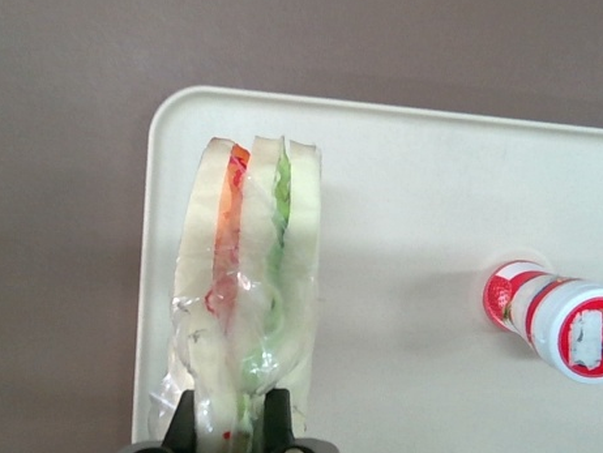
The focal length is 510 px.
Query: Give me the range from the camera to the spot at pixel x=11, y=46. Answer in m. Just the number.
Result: 0.299
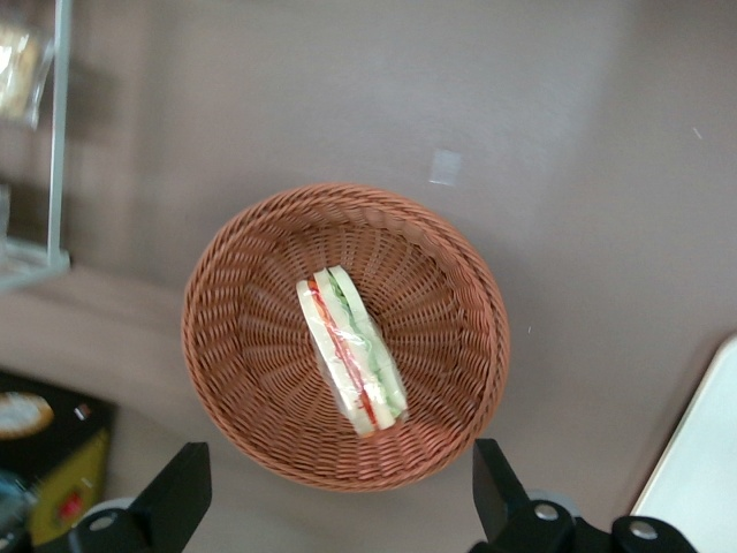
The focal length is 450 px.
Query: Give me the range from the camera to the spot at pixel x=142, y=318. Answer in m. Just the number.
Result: 0.472
